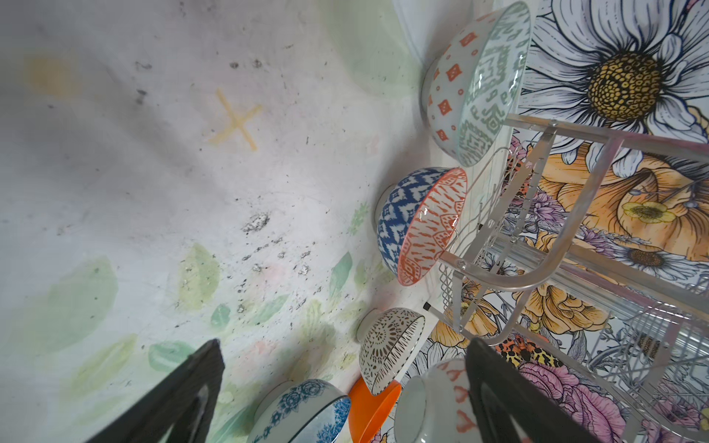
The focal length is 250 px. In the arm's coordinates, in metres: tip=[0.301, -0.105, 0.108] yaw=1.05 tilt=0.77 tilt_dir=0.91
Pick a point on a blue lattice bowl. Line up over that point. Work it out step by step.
Blue lattice bowl: pixel (405, 209)
Spot straight below the gripper: (231, 235)
Gap right in the image ~ 0.120 m
Gap up in the image ~ -0.012 m (measured in the arm's xy plane; from this camera angle, the point appears above the landing spot)
Image right, in the arm's axes = (cos(yaw), sin(yaw)) = (cos(1.05), sin(1.05)) = (0.498, 0.867)
Image up, in the arm's axes = (-sin(yaw), cos(yaw)) = (-0.867, 0.498)
Move = gap right * image right + gap up * image up = 0.120 * (0.498, 0.867) + (-0.012) * (-0.867, 0.498) = (0.070, 0.098) m
New position = tip + move = (0.301, -0.105) + (0.070, 0.098) = (0.371, -0.007) m
Length of the move = sqrt(0.070**2 + 0.098**2) = 0.120 m
Lined up before moving (within 0.02 m)? 0.120 >= 0.02, so no
